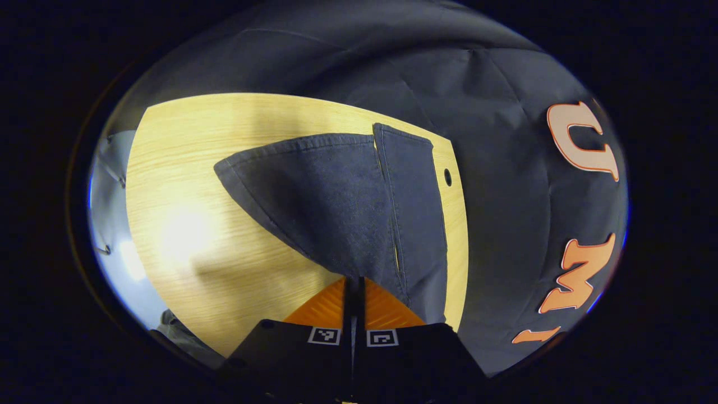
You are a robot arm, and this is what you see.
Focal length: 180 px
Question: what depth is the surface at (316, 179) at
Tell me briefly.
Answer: Somewhere near 20.0 cm.

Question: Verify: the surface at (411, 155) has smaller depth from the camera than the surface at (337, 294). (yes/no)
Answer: No.

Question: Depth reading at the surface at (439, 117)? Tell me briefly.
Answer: 57.5 cm.

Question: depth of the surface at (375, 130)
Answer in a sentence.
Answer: It's 28.0 cm away.

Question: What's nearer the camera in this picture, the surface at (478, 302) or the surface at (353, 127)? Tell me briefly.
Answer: the surface at (353, 127)

